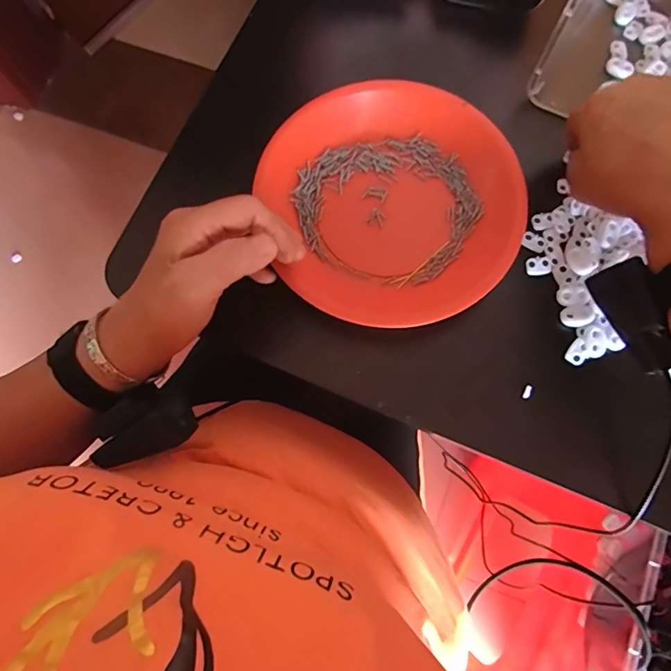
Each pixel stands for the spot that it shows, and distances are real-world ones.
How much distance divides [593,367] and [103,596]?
34.2cm

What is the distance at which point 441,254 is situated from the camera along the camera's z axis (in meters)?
0.356

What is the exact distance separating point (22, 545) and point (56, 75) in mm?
1553

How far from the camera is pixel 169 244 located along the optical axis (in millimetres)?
260

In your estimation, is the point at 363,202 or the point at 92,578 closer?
the point at 92,578

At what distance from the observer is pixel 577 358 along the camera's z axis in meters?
0.335

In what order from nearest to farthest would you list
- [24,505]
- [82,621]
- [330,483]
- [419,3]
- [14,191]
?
1. [82,621]
2. [24,505]
3. [330,483]
4. [419,3]
5. [14,191]

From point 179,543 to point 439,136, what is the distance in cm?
33.7

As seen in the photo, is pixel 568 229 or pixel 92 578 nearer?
pixel 92 578

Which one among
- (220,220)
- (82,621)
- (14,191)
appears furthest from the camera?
(14,191)

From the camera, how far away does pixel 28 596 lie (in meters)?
0.186

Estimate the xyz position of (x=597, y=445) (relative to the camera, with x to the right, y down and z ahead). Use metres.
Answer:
(0.191, 0.080, 0.341)

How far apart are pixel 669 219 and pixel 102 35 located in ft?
5.340

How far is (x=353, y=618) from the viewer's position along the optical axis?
212mm

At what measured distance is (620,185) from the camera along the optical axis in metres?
0.274

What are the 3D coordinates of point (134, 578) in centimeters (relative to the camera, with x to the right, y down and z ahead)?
(-8.5, 10.3, 19.7)

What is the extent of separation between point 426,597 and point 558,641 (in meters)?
0.314

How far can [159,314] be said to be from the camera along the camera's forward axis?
0.254 metres

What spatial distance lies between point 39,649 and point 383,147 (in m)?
0.371

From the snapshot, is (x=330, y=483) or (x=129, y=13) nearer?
(x=330, y=483)

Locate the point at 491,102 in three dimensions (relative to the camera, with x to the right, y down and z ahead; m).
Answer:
(0.161, -0.241, 0.482)

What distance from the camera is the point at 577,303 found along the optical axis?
0.340m

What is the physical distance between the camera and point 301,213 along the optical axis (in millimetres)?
364
